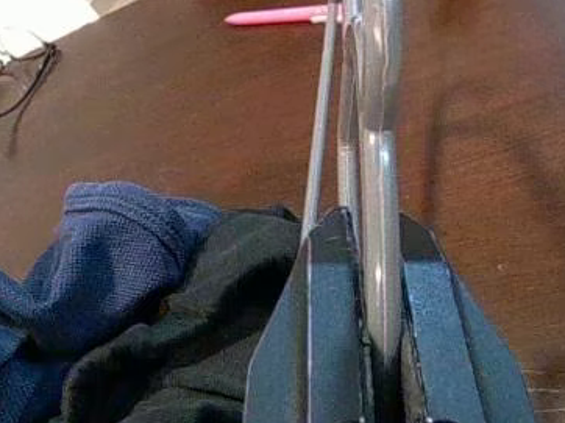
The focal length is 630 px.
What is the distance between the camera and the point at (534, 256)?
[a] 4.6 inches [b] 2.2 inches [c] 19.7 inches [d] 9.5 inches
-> [d]
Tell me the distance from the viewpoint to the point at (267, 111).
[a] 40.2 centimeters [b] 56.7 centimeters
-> [a]
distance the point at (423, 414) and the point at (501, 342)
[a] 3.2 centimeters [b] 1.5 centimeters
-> [b]
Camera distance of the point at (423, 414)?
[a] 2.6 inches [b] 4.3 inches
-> [a]
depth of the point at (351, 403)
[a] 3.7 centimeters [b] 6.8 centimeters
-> [b]
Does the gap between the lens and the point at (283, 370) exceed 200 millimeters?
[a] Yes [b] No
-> [b]
